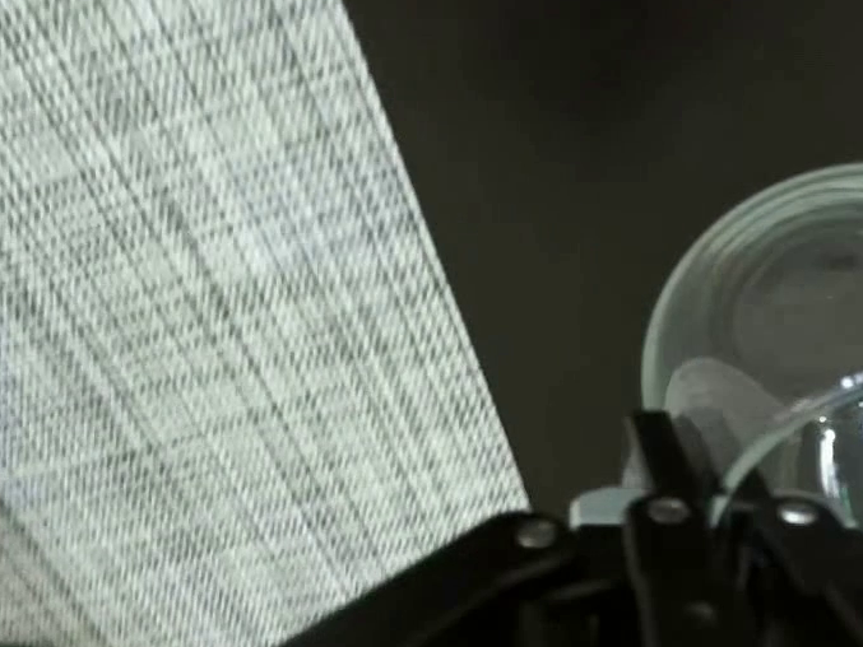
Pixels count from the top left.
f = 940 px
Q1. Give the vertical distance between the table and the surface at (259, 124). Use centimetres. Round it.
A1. ~0 centimetres

